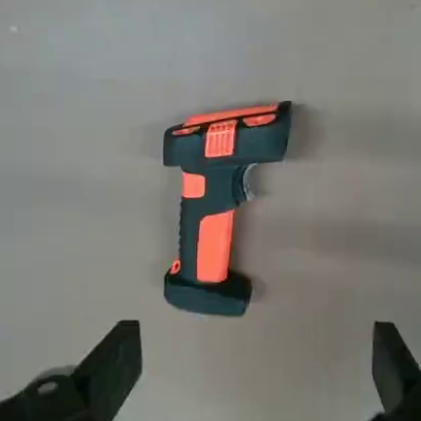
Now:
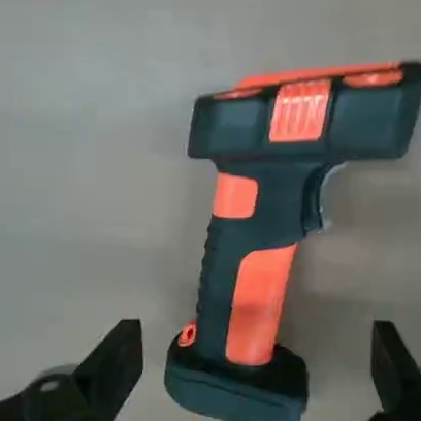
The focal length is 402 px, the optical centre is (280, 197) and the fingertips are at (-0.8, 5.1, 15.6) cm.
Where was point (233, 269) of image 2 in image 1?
[196, 227]
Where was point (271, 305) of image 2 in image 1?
[222, 247]
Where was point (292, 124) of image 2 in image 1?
[216, 147]
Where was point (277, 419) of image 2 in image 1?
[231, 310]
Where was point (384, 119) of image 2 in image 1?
[266, 142]
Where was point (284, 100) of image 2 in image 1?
[211, 134]
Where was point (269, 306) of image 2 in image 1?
[221, 248]
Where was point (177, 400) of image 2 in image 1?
[172, 303]
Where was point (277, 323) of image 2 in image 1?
[227, 257]
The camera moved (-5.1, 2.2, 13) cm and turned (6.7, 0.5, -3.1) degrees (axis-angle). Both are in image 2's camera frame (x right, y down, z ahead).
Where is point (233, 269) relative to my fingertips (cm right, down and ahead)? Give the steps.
In image 1: (196, 227)
Lens distortion: small
With the camera's turn undone = (196, 227) rotated by (-6.7, -0.5, 3.1) degrees = (188, 270)
Parallax in x = 188 - 233 = -45 px
Pixels from centre = 188 - 280 = -92 px
Depth = (focal length * move right - pixels from centre * move ahead) / parallax = (402 * (-5.1) - (-92) * 13) / (-45) = (-2050.2 - (-1196)) / (-45) = -854.2 / (-45) = 19.0 cm
Right of the camera = (x - centre x) * depth / focal length = (233 - 280) * 19.0 / 402 = -2.2 cm
Down from the camera = (y - centre y) * depth / focal length = (269 - 197) * 19.0 / 402 = 3.4 cm
From the fingertips = (right, down, depth) - fingertips = (-2.2, 3.4, 19.0) - (-0.8, 5.1, 15.6) = (-1.4, -1.7, 3.4) cm
If I closed now, would that point be between the fingertips? no
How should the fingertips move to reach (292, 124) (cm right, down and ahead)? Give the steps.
In image 1: (216, 147)
Lens distortion: small
With the camera's turn undone = (216, 147) rotated by (-6.7, -0.5, 3.1) degrees = (214, 191)
Parallax in x = 214 - 292 = -78 px
Pixels from centre = 214 - 280 = -66 px
Depth = (focal length * move right - pixels from centre * move ahead) / parallax = (402 * (-5.1) - (-66) * 13) / (-78) = (-2050.2 - (-858)) / (-78) = -1192.2 / (-78) = 15.3 cm
Right of the camera = (x - centre x) * depth / focal length = (292 - 280) * 15.3 / 402 = 0.5 cm
Down from the camera = (y - centre y) * depth / focal length = (124 - 197) * 15.3 / 402 = -2.8 cm
From the fingertips = (right, down, depth) - fingertips = (0.5, -2.8, 15.3) - (-0.8, 5.1, 15.6) = (1.3, -7.9, -0.3) cm
If I closed now, would that point be between the fingertips? no
